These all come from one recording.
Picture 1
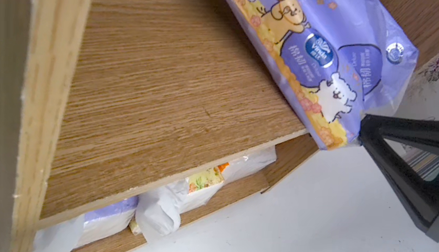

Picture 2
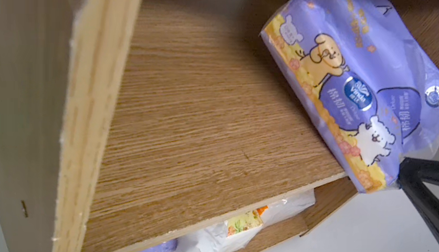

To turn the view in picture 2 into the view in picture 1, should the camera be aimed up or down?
Down.
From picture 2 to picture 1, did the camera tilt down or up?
Down.
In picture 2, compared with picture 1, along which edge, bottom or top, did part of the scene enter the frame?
Top.
